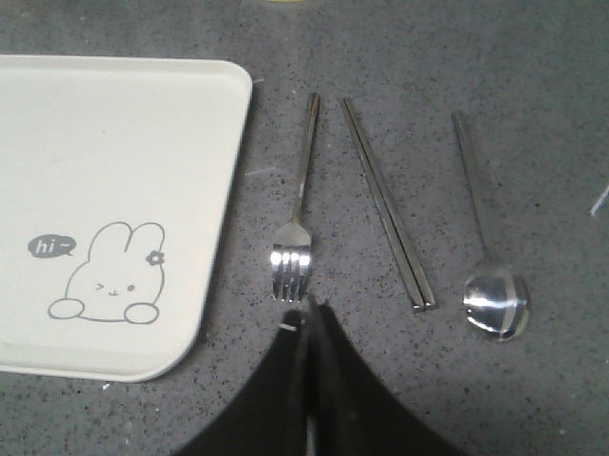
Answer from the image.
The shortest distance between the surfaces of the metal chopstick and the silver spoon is 0.018 m.
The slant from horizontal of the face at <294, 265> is 1 deg.
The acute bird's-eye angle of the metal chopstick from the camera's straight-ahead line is 8 deg.
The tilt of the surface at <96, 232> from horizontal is 0 deg.
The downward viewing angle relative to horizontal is 57 deg.
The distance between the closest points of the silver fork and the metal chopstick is 0.018 m.
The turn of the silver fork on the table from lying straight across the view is 87 deg.
